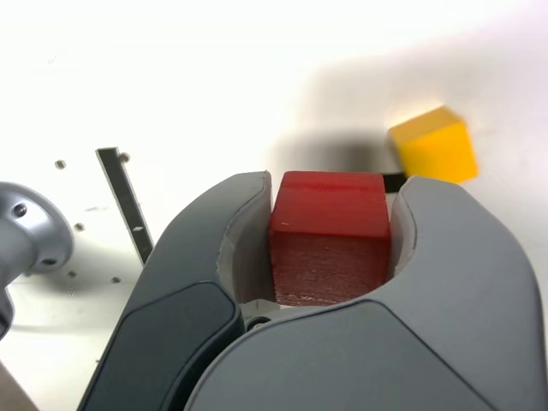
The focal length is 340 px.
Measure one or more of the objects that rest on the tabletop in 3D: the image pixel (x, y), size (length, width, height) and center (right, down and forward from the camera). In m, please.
1. yellow block: [436, 144], [0.041, 0.041, 0.040], [0.106, -0.040, 0.229] m

